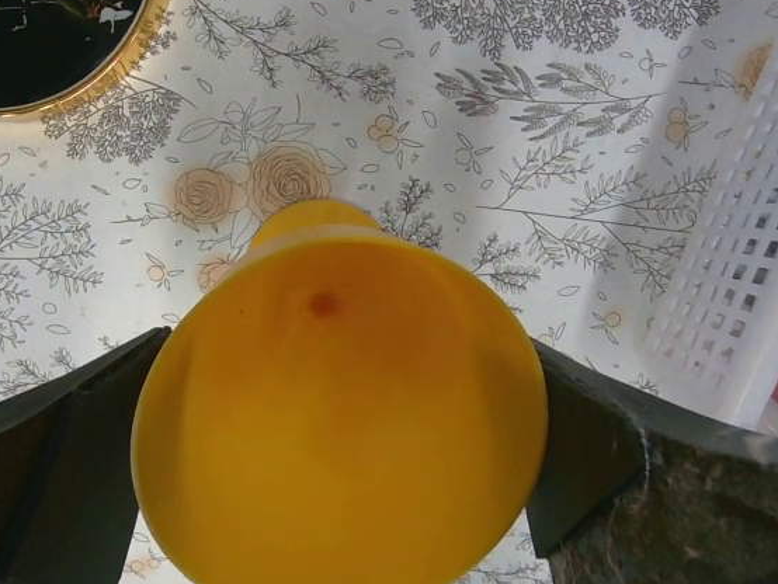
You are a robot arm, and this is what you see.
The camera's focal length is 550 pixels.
1. How far from the tips of my gripper is the white basket @ column 712, row 340 in centimetres?
15.6 cm
2. Is the patterned cloth @ column 524, row 91 positioned less than 7.4 cm from the arm's fingertips? (Y/N)
N
